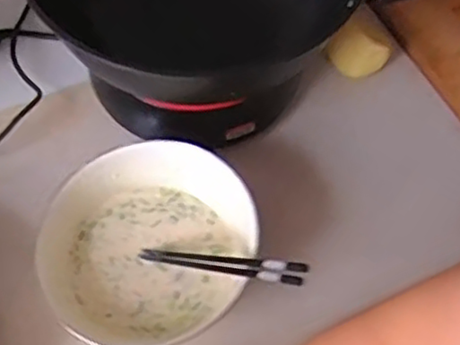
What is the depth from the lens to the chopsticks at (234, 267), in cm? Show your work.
Edges: (138, 256), (306, 275)
Real span parallel to the image plane ≈ 15.4 cm
Apparent span = √((306 − 138)² + (275 − 256)²) = 169 px
Focal length ≈ 660 px
Distance = focal length × real span ÷ apparent span = 660 × 15.4 ÷ 169 = 60.1 cm
